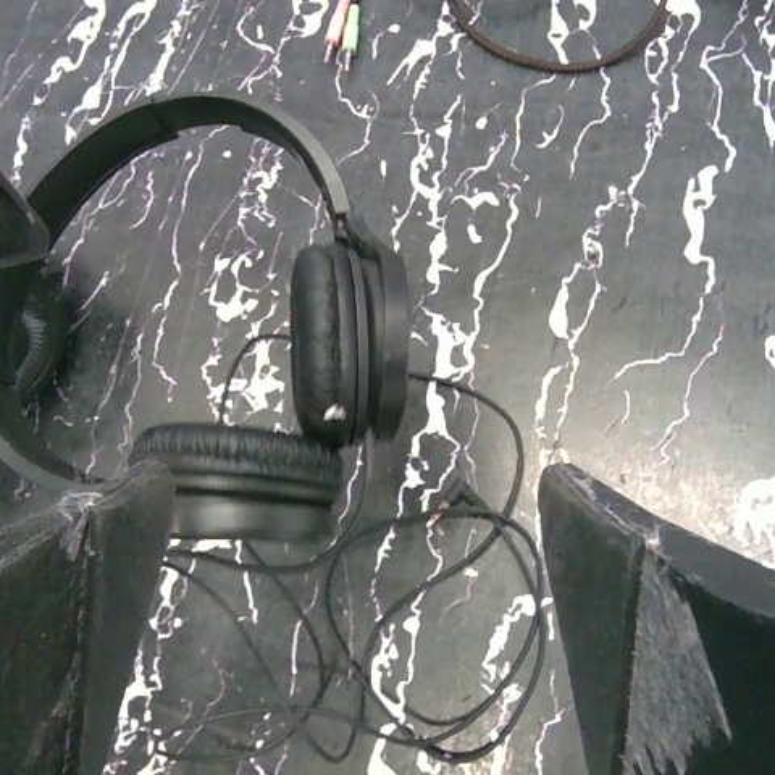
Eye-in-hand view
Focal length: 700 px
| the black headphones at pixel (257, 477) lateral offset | 3.2 cm to the left. |
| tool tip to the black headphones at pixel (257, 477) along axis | 3.7 cm. |
